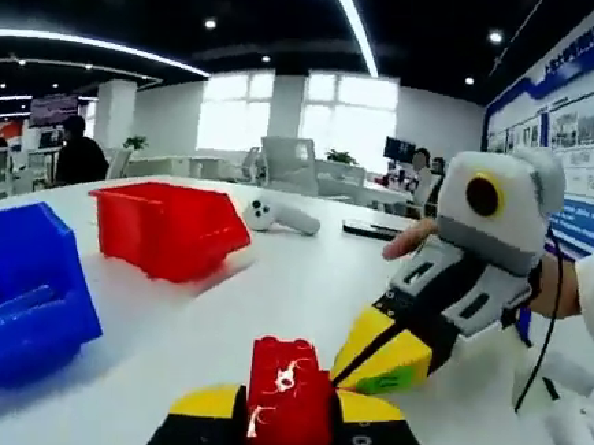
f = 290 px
Query: How far is the surface at 234,285 from where the picture was taken in metres? Round it. Leave out the unit.
Result: 0.3
Query: How far is the surface at 307,284 from where the picture was taken in metres? Round it. Leave out the unit.
Result: 0.3
Query: How far is the surface at 352,119 from where the picture was taken in metres? Round it. Leave out the unit.
Result: 4.4
Query: How far is the surface at 434,111 from where the picture was taken in metres? Round it. Leave out the unit.
Result: 3.9
Query: How far is the surface at 310,415 from where the picture was taken in metres? Round it. Leave out the unit.
Result: 0.1
Query: How far is the surface at 390,193 from where the picture was taken in metres? Round it. Leave out the unit.
Result: 2.2
